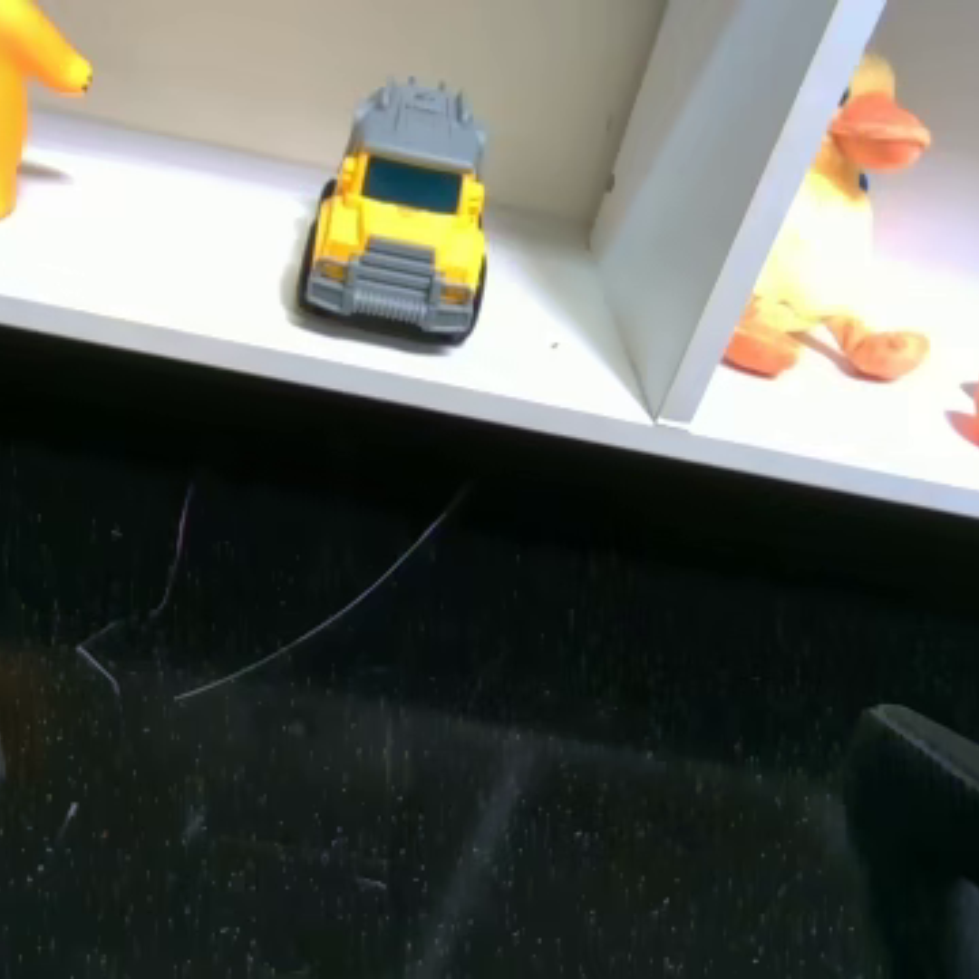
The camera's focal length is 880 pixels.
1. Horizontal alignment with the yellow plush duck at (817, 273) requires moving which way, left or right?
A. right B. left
A
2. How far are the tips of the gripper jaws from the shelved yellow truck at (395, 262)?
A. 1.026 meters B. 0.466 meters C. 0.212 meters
C
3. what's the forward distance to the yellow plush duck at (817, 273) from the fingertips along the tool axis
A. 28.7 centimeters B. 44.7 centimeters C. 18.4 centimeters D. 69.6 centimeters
A
